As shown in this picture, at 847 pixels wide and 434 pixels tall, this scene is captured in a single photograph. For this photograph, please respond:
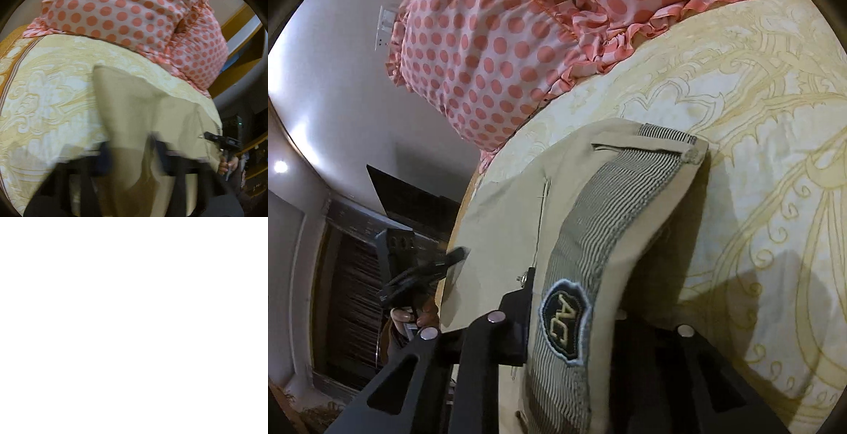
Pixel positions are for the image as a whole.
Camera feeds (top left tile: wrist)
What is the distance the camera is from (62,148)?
0.087m

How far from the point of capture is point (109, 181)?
0.088m

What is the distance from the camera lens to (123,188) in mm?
85

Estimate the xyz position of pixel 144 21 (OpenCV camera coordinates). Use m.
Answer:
(0.030, -0.247, 0.207)

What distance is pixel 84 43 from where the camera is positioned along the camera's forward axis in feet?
0.607

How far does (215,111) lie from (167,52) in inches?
22.58

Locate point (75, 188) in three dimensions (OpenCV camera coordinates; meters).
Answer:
(-0.059, 0.081, 0.068)

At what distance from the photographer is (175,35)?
0.340 metres

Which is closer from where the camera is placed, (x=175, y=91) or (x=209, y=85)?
(x=175, y=91)

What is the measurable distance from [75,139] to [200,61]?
19.84 inches

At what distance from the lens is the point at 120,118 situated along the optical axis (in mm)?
119

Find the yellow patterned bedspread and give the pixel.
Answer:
(42, 100)

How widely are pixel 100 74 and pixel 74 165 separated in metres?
0.121

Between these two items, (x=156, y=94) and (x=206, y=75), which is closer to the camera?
(x=156, y=94)

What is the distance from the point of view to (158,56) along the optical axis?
315 millimetres

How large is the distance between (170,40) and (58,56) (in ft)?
1.392

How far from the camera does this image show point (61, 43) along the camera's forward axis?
5.90 inches

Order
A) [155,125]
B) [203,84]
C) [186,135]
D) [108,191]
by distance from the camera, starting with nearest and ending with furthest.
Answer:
[108,191] < [155,125] < [186,135] < [203,84]
